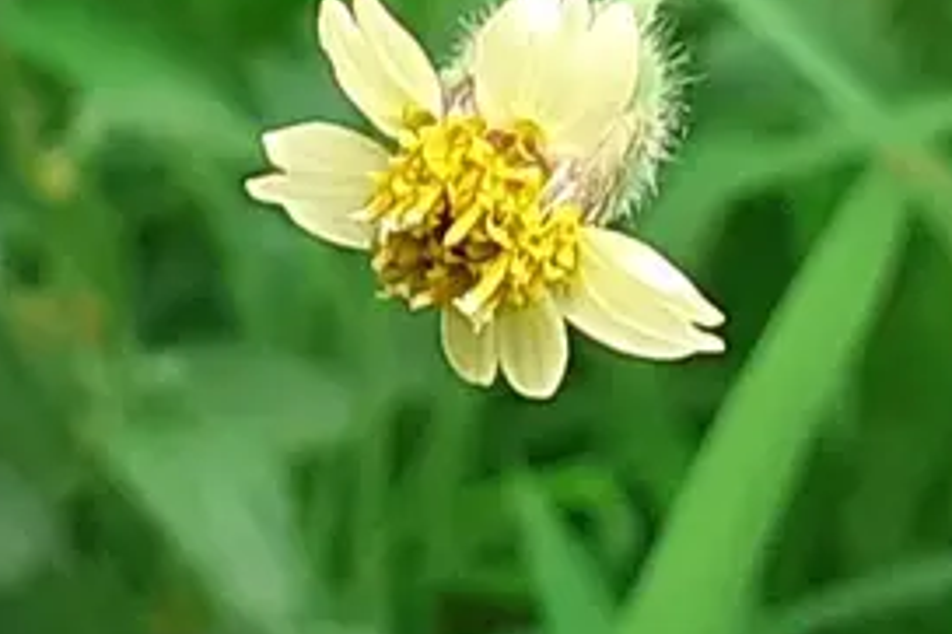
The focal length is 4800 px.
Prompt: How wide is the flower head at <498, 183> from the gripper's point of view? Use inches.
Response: 0.6 inches.

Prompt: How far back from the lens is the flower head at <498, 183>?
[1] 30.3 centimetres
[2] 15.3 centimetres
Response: 2

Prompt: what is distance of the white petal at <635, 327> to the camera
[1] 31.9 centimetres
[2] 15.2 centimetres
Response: 2

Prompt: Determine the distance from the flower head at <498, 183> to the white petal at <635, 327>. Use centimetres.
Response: 0.6 centimetres.

